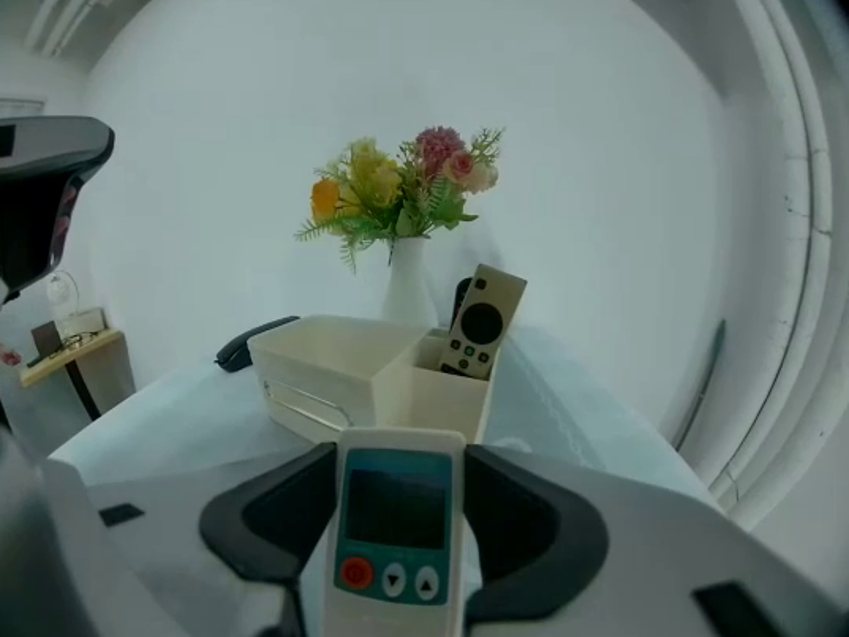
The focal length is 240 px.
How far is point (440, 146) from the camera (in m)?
0.243
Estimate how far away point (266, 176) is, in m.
0.505
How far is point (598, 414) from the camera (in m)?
0.235
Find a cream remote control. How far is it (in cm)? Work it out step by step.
Pixel: (486, 316)
Opposite edges: (461, 373), (503, 272)
Apparent span = sqrt((503 - 461)**2 + (373 - 272)**2) = 109 px
Actual span ~ 9.1 cm
Depth = focal length * actual span / apparent span = 240 * 9.1 / 109 = 20.0 cm
